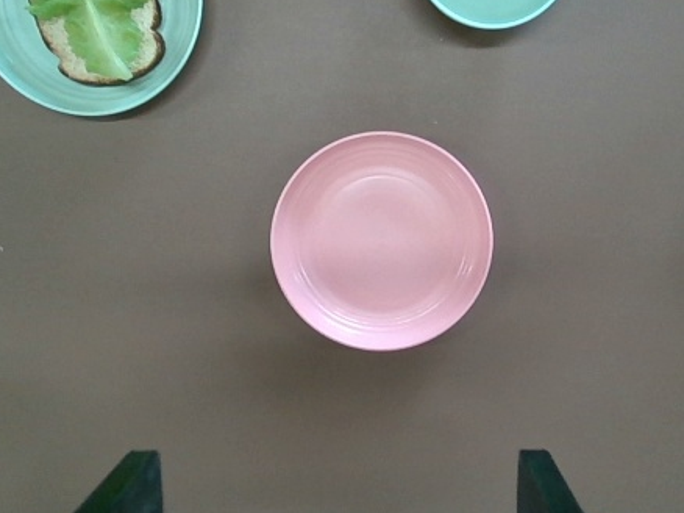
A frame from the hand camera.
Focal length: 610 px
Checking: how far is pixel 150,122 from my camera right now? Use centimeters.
roughly 55.2cm
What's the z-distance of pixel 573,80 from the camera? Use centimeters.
roughly 52.7cm
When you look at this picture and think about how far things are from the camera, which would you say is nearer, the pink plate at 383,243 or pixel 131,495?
pixel 131,495
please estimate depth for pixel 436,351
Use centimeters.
roughly 58.0cm
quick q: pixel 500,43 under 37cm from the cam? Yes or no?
no
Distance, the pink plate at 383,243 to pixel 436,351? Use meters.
roughly 0.117m
